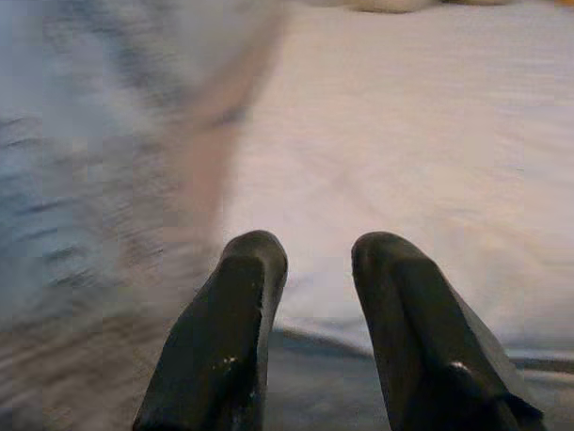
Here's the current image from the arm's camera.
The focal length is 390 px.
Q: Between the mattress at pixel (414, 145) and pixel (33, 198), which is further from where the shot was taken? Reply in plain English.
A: Of pixel (33, 198) and the mattress at pixel (414, 145), the one farther from the camera is the mattress at pixel (414, 145).
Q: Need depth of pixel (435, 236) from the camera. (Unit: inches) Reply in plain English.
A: The range from the camera to pixel (435, 236) is 15 inches.
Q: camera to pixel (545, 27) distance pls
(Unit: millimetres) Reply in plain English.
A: From the viewpoint of this photo, pixel (545, 27) is 886 millimetres away.
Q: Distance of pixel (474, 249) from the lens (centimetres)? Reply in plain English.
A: The depth of pixel (474, 249) is 35 centimetres.
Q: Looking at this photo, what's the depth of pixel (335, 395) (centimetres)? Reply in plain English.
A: The depth of pixel (335, 395) is 39 centimetres.
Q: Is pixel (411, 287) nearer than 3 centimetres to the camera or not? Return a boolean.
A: false
